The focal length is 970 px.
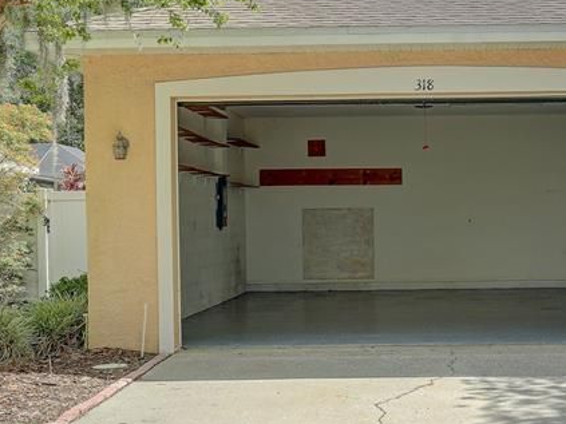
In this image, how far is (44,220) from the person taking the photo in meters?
13.7

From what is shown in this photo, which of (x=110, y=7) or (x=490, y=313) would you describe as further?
(x=490, y=313)

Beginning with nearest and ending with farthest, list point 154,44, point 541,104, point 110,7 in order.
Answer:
point 110,7 → point 154,44 → point 541,104

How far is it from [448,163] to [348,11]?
29.7ft

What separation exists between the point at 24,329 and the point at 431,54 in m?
4.88

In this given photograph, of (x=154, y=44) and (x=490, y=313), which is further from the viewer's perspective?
(x=490, y=313)

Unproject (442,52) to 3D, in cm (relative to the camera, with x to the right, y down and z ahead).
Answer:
(163, -163, 982)

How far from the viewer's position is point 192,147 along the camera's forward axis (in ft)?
48.3

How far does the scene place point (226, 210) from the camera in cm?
1703

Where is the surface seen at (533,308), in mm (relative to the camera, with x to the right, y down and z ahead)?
(3745, 1445, 14147)

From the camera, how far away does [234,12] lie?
10.1 metres

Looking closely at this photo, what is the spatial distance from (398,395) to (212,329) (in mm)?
5097

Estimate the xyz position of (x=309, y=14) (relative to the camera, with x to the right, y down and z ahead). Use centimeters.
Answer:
(28, -201, 995)

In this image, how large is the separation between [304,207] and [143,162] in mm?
8855

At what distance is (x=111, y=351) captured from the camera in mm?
10205

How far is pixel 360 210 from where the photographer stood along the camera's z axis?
18.8 meters

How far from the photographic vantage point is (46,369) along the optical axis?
9.36 metres

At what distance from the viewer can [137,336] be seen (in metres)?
10.3

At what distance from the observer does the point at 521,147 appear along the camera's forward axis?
18.3 m

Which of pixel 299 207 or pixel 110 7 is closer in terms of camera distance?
pixel 110 7

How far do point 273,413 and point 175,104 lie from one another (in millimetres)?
4106

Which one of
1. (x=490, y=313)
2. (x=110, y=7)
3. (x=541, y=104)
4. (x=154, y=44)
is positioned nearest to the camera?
(x=110, y=7)

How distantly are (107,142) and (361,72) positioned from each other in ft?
8.82
